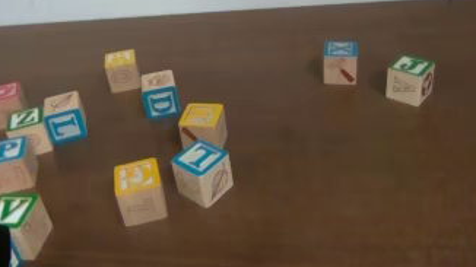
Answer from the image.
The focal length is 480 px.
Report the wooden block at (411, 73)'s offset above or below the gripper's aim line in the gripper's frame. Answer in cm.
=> Down: 10.2 centimetres.
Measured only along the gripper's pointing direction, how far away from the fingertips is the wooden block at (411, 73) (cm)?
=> 29.1 centimetres.
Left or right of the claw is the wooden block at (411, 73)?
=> Right.
